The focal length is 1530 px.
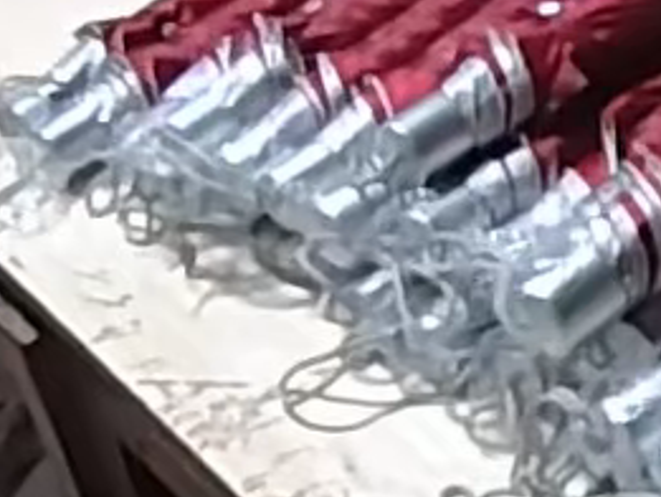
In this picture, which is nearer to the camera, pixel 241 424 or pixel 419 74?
pixel 241 424

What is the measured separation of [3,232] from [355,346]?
0.272m

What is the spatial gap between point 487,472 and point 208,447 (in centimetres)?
14.8

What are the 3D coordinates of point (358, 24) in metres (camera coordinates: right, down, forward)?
(0.018, -0.142, 0.975)

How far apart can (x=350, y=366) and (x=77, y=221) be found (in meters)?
0.248

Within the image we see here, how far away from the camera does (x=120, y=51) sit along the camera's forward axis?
106.4 centimetres

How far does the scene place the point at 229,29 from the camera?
1092 millimetres

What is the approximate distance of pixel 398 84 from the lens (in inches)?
35.51

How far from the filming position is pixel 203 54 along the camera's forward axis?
1.059 m

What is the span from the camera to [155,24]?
1100 mm

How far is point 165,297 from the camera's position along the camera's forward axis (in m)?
0.926

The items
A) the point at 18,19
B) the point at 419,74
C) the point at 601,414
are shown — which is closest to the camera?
the point at 601,414

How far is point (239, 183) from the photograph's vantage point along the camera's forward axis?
883 mm

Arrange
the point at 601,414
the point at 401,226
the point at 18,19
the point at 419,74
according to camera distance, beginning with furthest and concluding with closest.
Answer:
1. the point at 18,19
2. the point at 419,74
3. the point at 401,226
4. the point at 601,414

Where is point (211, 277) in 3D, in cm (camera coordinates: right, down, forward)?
(-7.0, 1.7, 93.2)

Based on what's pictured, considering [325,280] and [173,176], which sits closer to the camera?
[325,280]

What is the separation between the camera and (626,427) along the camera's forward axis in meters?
0.663

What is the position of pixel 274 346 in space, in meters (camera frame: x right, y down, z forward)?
(-0.031, 0.055, 0.871)

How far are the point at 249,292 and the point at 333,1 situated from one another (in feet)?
0.682

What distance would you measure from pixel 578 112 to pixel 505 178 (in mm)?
56

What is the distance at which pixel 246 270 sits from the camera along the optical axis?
932 mm

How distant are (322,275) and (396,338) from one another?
2.19 inches
